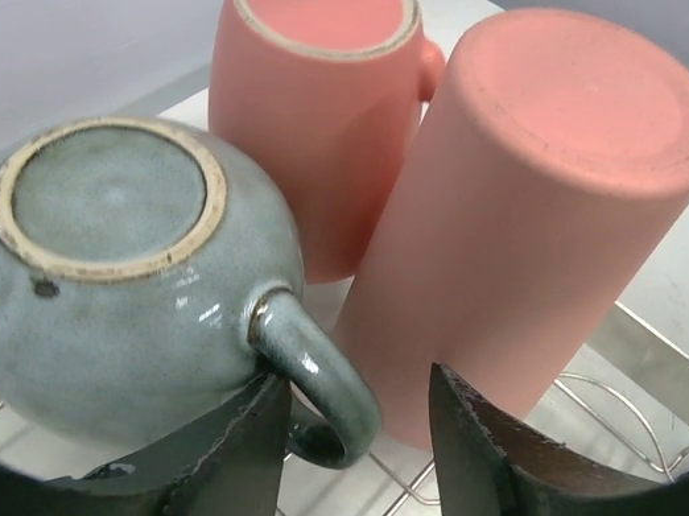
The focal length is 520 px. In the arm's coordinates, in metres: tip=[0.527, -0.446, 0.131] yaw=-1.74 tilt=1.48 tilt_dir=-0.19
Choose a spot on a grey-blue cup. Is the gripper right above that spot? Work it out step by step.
Grey-blue cup: pixel (120, 276)
Where the gripper would land: (324, 477)
Offset right in the image: about -0.060 m
Offset up in the image: about 0.003 m
Image right, in the arm's axes = (cos(yaw), sin(yaw)) = (cos(-1.74), sin(-1.74)) = (-0.168, -0.986)
Image up, in the arm's axes = (-sin(yaw), cos(yaw)) = (0.986, -0.168)
Move = offset right * image right + offset up * image up = -0.060 * (-0.168, -0.986) + 0.003 * (0.986, -0.168) = (0.013, 0.059) m
New position = tip + move = (0.527, -0.446) + (0.013, 0.059) = (0.540, -0.387) m
Distance to move = sqrt(0.013^2 + 0.059^2) = 0.060 m
Lined up (within 0.02 m)? 0.060 >= 0.02, so no
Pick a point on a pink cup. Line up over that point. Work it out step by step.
Pink cup: pixel (566, 141)
Where the gripper would land: (324, 477)
Offset right in the image: about 0.027 m
Offset up in the image: about 0.013 m
Image right, in the arm's axes = (cos(yaw), sin(yaw)) = (cos(-1.74), sin(-1.74)) = (-0.168, -0.986)
Image up, in the arm's axes = (-sin(yaw), cos(yaw)) = (0.986, -0.168)
Move = offset right * image right + offset up * image up = 0.027 * (-0.168, -0.986) + 0.013 * (0.986, -0.168) = (0.008, -0.029) m
New position = tip + move = (0.527, -0.446) + (0.008, -0.029) = (0.535, -0.475) m
Distance to move = sqrt(0.008^2 + (-0.029)^2) = 0.030 m
Lined up before moving (within 0.02 m)? 0.030 >= 0.02, so no
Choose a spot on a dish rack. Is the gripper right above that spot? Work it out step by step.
Dish rack: pixel (593, 405)
Where the gripper would land: (324, 477)
Offset right in the image: about 0.141 m
Offset up in the image: about 0.045 m
Image right, in the arm's axes = (cos(yaw), sin(yaw)) = (cos(-1.74), sin(-1.74)) = (-0.168, -0.986)
Image up, in the arm's axes = (-sin(yaw), cos(yaw)) = (0.986, -0.168)
Move = offset right * image right + offset up * image up = 0.141 * (-0.168, -0.986) + 0.045 * (0.986, -0.168) = (0.021, -0.147) m
New position = tip + move = (0.527, -0.446) + (0.021, -0.147) = (0.548, -0.593) m
Distance to move = sqrt(0.021^2 + (-0.147)^2) = 0.148 m
Lined up (within 0.02 m)? 0.148 >= 0.02, so no
